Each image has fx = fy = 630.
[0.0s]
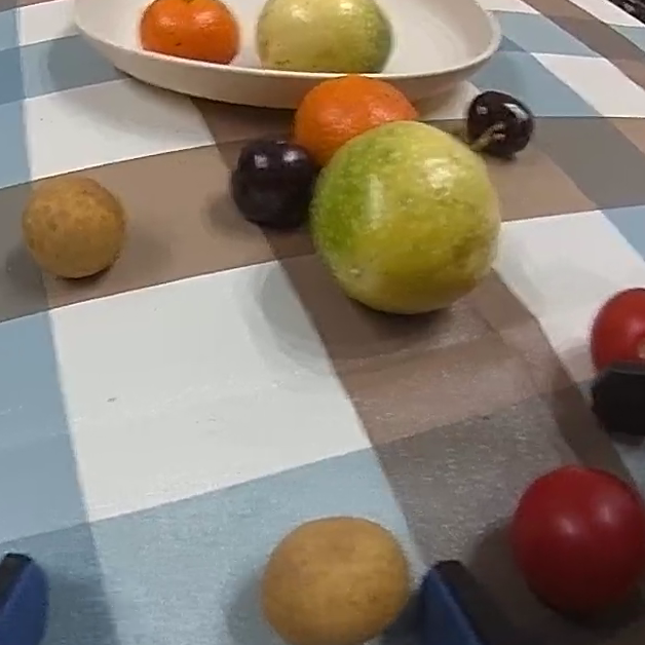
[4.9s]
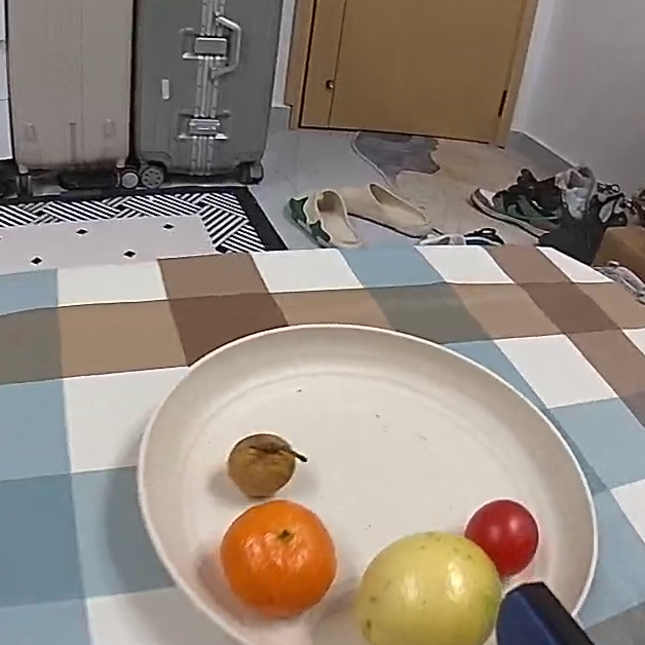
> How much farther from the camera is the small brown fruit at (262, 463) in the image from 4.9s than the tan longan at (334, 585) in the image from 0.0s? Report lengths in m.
0.18
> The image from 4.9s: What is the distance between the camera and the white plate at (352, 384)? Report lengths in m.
0.38
